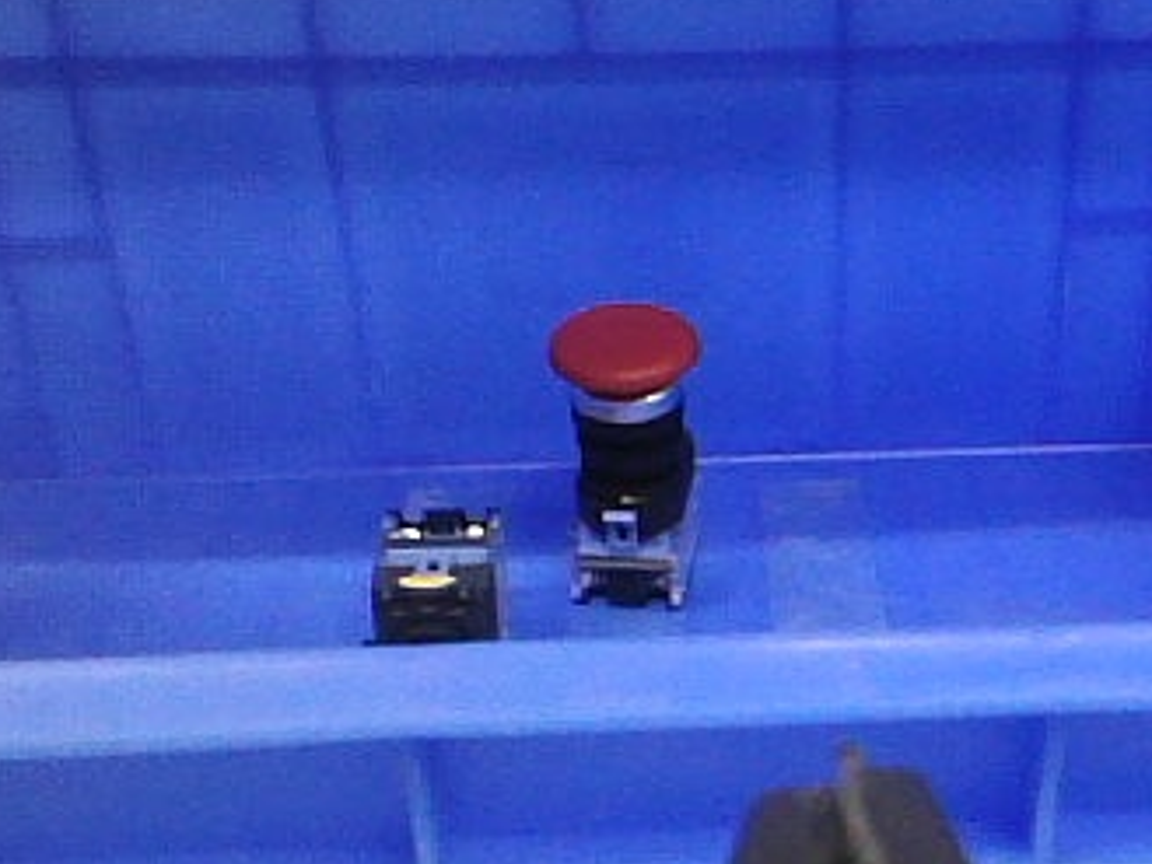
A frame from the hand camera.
width of the red button at pixel column 614, row 348 (millimetres)? Roughly is fine.
37 mm
In this picture, how far from the camera is the red button at pixel column 614, row 348 (millimetres)? Roughly is fine.
431 mm
